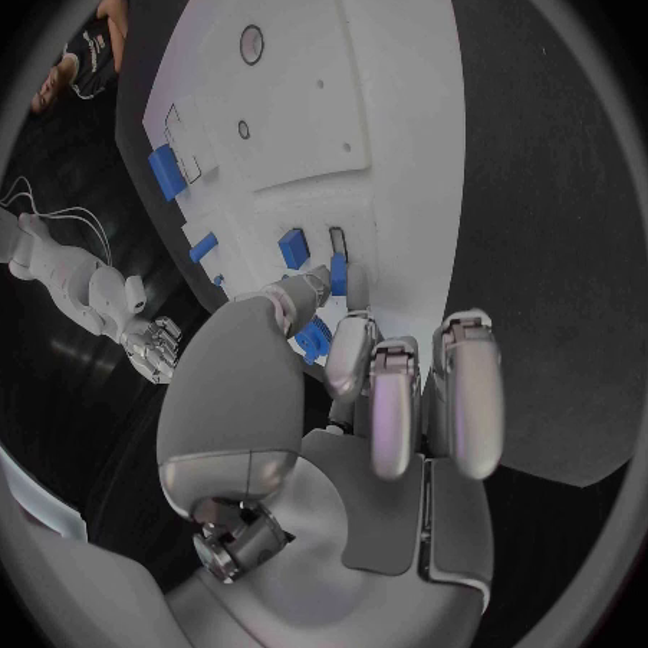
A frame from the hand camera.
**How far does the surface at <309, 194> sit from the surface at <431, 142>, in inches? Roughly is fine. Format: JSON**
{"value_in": 3}

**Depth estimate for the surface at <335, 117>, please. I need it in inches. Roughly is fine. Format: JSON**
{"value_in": 3}

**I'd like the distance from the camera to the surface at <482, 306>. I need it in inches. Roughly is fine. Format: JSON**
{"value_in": 4}

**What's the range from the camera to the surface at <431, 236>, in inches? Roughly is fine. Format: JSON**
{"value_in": 4}

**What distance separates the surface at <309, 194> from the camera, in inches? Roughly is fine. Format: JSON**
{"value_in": 5}

